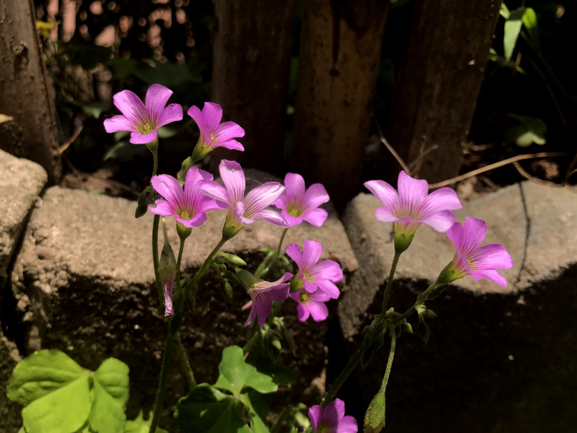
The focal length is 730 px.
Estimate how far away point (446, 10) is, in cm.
23.7
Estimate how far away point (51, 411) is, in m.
0.216
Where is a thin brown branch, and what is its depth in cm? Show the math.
Position in the image: (493, 166)
Edges: (429, 186), (566, 153)
Apparent span = √((566 − 429)² + (186 − 153)²) = 141 px
Real span ≈ 5.0 cm
Distance from the camera = focal length × real span / apparent span = 730 × 5.0 / 141 = 25.9 cm
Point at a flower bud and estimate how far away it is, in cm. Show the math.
Position in the image: (167, 272)
Edges: (164, 219), (168, 316)
Apparent span = √((168 − 164)² + (316 − 219)²) = 97 px
Real span ≈ 2.1 cm
Distance from the camera = focal length × real span / apparent span = 730 × 2.1 / 97 = 15.8 cm
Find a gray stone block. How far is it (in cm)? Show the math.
Position in the image: (122, 298)
Edges: (13, 272), (333, 313)
Apparent span = √((333 − 13)² + (313 − 272)²) = 323 px
Real span ≈ 10.1 cm
Distance from the camera = focal length × real span / apparent span = 730 × 10.1 / 323 = 22.8 cm
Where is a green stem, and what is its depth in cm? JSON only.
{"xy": [158, 399], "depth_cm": 19.2}
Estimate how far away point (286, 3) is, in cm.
23.8
